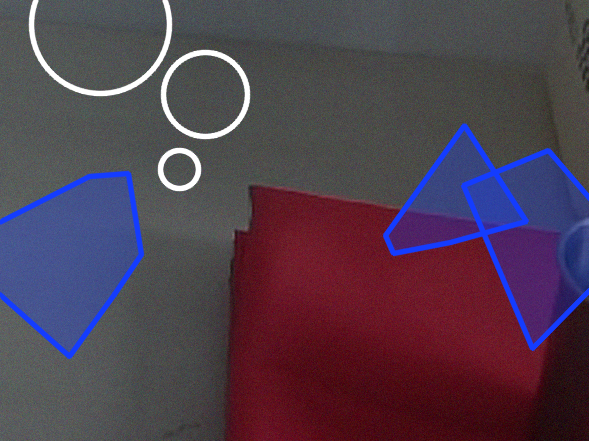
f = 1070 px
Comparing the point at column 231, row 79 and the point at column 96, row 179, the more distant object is the point at column 231, row 79.
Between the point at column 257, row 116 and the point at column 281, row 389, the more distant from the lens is the point at column 257, row 116.
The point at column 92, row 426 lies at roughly 376 millimetres from the camera.
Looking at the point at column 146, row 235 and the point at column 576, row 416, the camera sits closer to the point at column 576, row 416.
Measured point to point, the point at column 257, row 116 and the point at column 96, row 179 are 114 millimetres apart.
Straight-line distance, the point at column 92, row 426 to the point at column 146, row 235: 127 millimetres.
